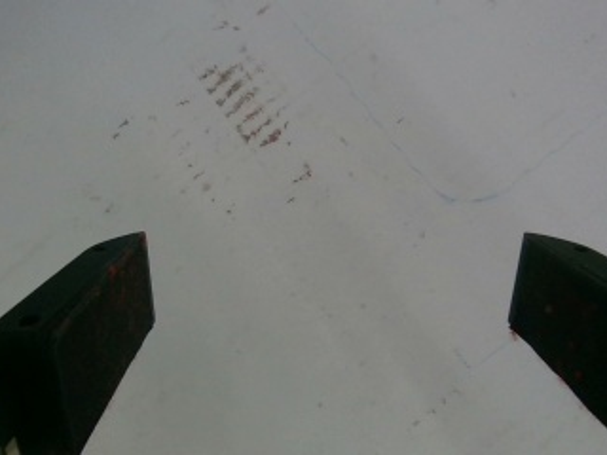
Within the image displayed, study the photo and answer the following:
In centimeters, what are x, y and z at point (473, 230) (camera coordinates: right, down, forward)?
(9.4, 0.2, 23.2)

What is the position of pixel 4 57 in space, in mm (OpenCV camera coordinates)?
(-203, -116, 272)

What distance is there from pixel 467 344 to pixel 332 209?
0.103m

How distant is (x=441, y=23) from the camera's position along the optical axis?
256 millimetres

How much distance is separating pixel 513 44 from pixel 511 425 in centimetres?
21.6

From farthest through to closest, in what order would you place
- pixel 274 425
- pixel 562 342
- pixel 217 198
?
pixel 217 198 → pixel 274 425 → pixel 562 342

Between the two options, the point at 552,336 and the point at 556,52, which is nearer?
the point at 552,336

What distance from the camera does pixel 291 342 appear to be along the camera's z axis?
0.228 metres

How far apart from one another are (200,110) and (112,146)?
0.059 metres

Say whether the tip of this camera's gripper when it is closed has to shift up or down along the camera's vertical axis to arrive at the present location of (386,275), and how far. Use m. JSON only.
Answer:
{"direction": "down", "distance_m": 0.020}

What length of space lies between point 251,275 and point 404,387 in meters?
0.103

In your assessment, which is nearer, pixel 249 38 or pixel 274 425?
pixel 274 425

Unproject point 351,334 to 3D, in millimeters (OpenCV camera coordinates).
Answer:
(26, 59, 227)

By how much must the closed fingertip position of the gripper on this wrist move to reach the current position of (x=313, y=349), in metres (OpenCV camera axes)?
(0.000, 0.061, 0.114)

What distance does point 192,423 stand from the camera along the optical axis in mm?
223

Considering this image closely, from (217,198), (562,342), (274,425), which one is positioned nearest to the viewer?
(562,342)

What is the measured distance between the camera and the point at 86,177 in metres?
0.251

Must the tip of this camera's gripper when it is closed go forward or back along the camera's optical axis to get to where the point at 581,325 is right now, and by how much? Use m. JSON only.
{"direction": "back", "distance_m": 0.033}

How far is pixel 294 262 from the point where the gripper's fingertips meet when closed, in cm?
12.3

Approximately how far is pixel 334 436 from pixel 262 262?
10.1 centimetres

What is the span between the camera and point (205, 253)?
238mm

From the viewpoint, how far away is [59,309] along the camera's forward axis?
2.51 inches

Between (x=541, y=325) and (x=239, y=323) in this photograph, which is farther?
(x=239, y=323)

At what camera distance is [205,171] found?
24.6 cm

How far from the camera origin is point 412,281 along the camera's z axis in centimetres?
23.0

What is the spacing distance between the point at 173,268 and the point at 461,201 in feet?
0.555

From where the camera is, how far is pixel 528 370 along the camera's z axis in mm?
219
